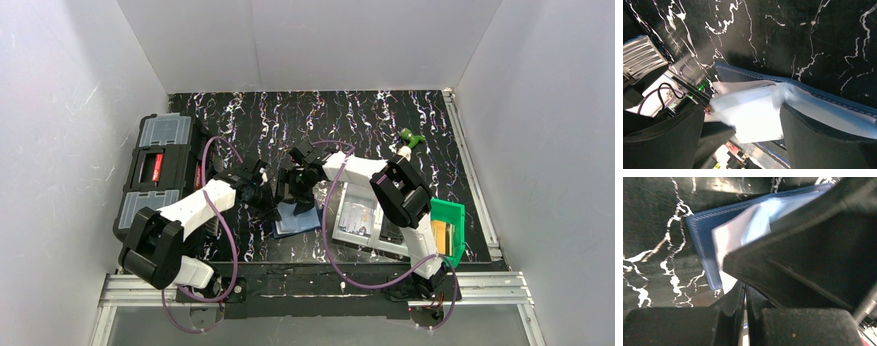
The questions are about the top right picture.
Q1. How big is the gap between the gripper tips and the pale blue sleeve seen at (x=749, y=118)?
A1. About 0.016 meters.

